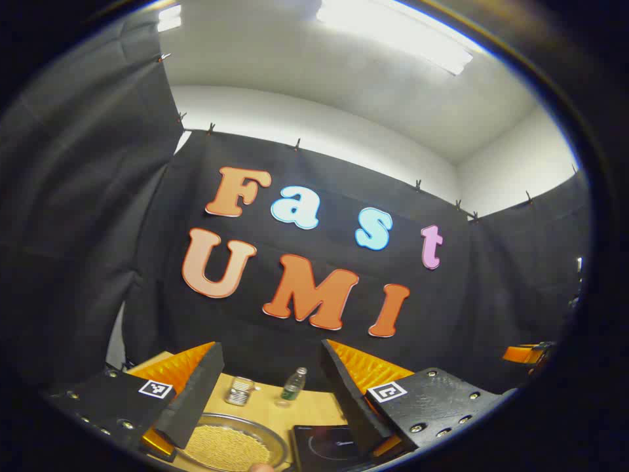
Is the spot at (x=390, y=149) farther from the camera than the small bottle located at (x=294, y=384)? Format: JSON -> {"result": true}
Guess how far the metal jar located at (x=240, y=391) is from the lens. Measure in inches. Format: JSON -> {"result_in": 18.2}
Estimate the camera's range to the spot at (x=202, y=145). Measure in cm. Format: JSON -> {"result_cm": 101.3}
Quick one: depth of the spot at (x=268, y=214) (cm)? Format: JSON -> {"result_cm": 94.8}
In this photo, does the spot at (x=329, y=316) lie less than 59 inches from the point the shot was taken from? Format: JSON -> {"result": true}
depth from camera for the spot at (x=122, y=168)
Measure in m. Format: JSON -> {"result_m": 0.562}
